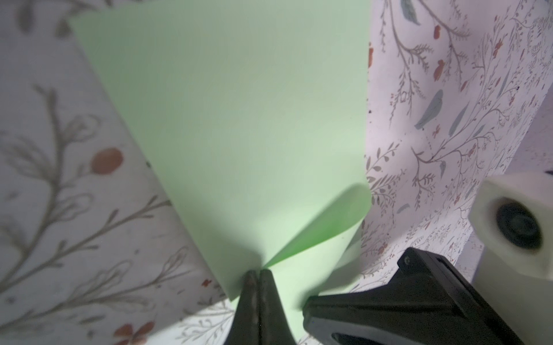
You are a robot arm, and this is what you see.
Q1. For the log: distance between the spot at 465,42 and the spot at 220,233? [centimetres]
A1. around 19.1 centimetres

Q2. For the log: distance between the spot at 217,322 and the spot at 462,71? [centimetres]
A2. around 22.3 centimetres

Q3. For the log: distance between the spot at 395,117 and the spot at 388,303? [centimetres]
A3. around 10.1 centimetres

Q4. For this image, determine the depth of the spot at 388,303. [centimetres]
A4. around 10.9 centimetres

Q5. Find the depth of the spot at 269,286. [centimetres]
A5. around 7.9 centimetres

Q6. what is distance of the spot at 220,233 to the camera
[centimetres]
A6. around 7.7 centimetres

Q7. Range to the spot at 462,71? [centimetres]
A7. around 14.1 centimetres

Q8. Does the camera see the spot at 217,322 at a greater distance than the spot at 465,42?
A8. no

